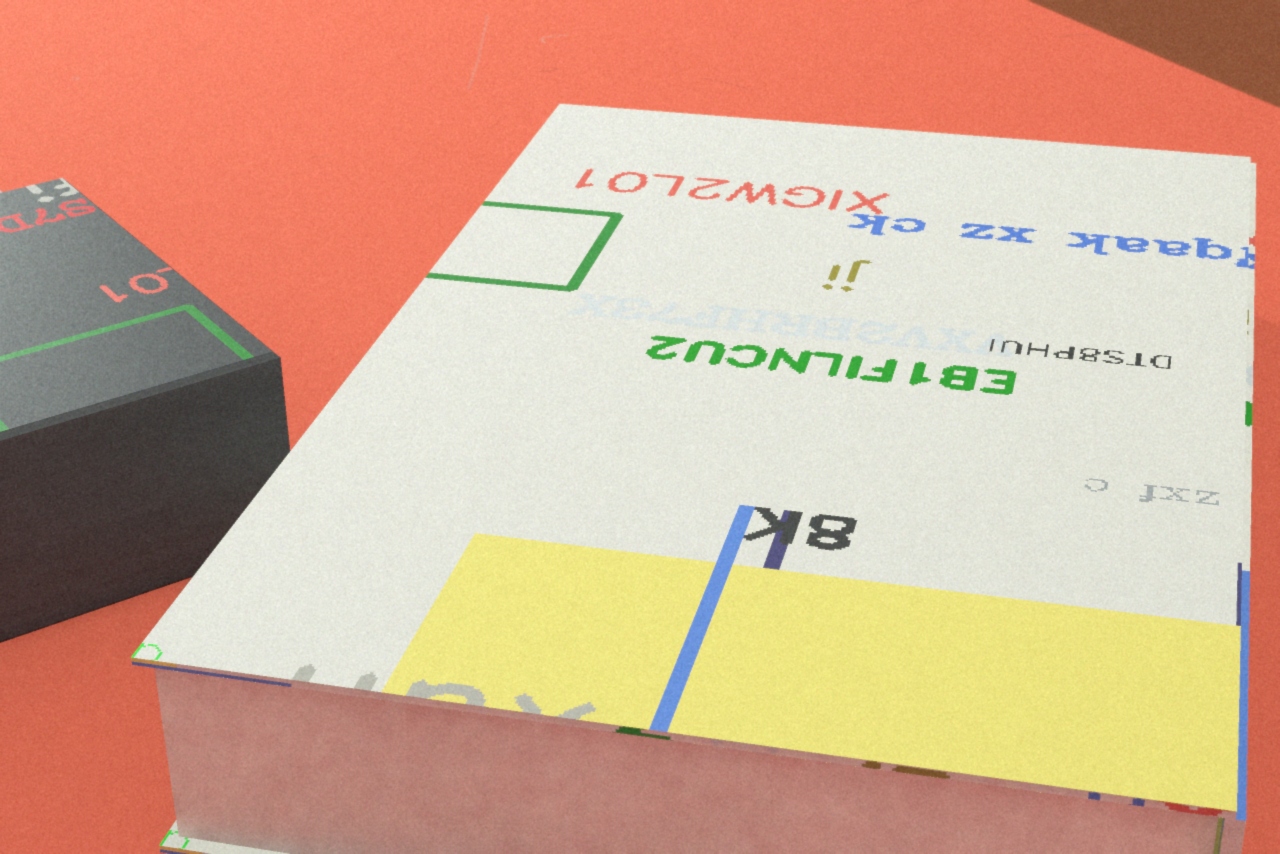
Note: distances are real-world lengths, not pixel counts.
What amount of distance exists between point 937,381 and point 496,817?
0.09 metres

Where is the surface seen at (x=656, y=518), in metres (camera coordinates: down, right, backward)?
(0.011, 0.002, -0.264)

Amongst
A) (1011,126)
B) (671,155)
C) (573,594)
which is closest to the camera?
(573,594)

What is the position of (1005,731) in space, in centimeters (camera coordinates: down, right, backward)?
(3.1, 3.7, -22.7)

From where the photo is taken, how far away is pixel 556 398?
0.955 feet

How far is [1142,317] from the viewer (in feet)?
1.02

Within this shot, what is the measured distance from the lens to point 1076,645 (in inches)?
9.46

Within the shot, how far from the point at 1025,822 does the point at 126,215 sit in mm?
245

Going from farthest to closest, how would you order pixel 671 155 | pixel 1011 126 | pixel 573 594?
pixel 1011 126, pixel 671 155, pixel 573 594

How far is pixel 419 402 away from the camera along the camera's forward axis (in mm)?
291

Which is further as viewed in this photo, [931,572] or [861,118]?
[861,118]

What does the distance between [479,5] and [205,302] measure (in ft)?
0.74

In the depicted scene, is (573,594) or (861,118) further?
(861,118)

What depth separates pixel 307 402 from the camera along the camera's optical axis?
348 mm

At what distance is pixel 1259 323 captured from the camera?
368mm

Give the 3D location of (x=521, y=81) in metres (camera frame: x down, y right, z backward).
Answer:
(-0.074, -0.025, -0.473)

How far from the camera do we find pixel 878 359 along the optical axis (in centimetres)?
30.0

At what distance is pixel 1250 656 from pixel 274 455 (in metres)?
0.13

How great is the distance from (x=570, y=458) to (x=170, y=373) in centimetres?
5.6

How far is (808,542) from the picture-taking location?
259 millimetres

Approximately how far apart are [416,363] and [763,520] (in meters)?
0.06

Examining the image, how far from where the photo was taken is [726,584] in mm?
252

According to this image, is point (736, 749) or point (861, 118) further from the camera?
point (861, 118)
